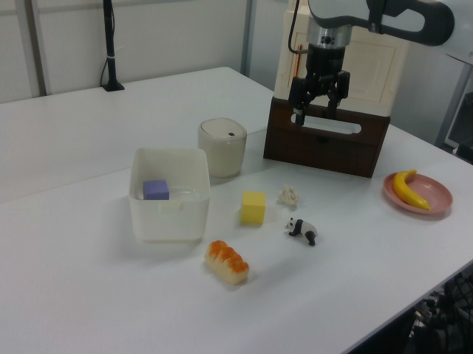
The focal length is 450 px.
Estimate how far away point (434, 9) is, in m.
0.629
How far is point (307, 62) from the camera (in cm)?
93.0
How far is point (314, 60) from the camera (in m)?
0.912
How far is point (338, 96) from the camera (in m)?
0.991
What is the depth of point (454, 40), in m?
0.636
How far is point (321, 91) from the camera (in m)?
0.956
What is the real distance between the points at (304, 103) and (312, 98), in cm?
2.2
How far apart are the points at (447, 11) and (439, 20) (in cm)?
1.5
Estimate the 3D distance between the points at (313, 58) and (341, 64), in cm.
5.8
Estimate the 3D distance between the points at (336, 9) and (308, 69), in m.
0.210
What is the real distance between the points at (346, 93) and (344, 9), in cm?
30.0
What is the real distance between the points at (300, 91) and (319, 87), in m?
0.046
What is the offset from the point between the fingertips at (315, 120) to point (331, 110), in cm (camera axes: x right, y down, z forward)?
3.8, -2.5, 1.1
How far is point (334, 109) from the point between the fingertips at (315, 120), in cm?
5.0
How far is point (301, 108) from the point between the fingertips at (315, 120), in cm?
6.6
